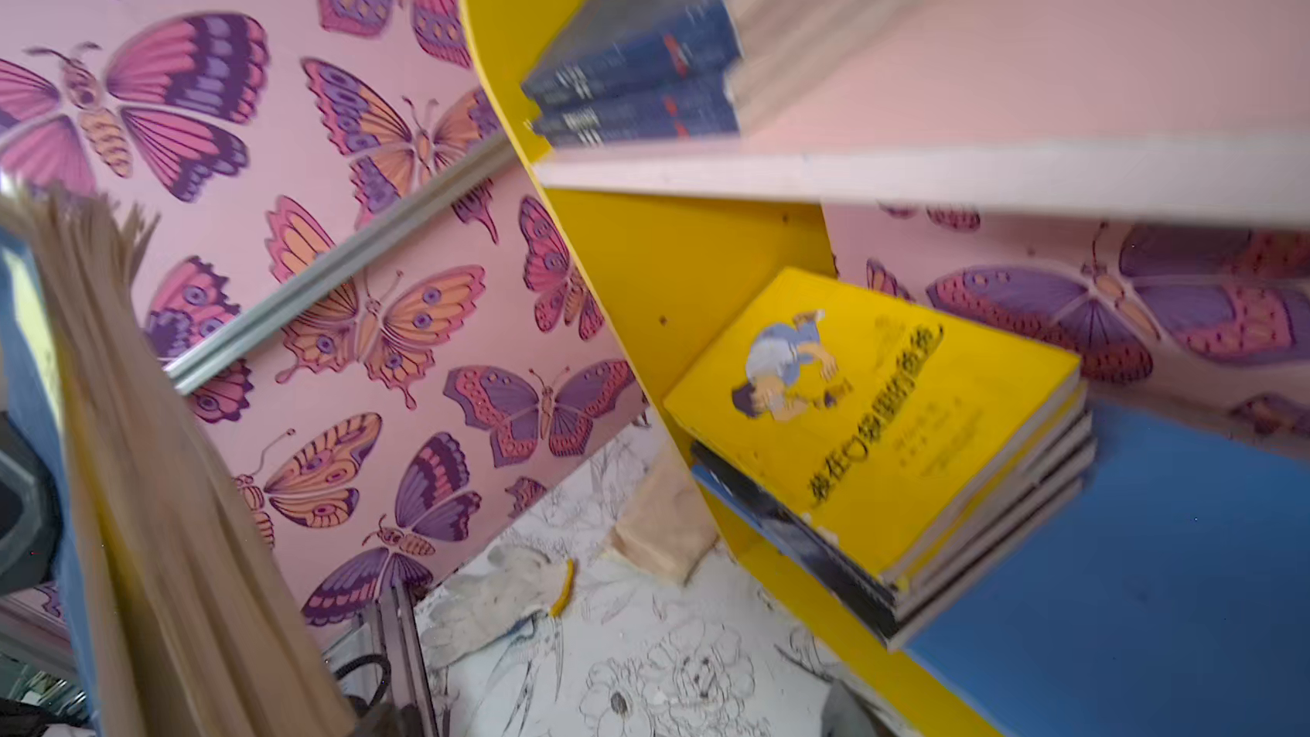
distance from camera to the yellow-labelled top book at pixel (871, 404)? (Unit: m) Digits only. 0.312
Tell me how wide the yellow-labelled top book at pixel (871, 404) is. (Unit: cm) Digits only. 14.5
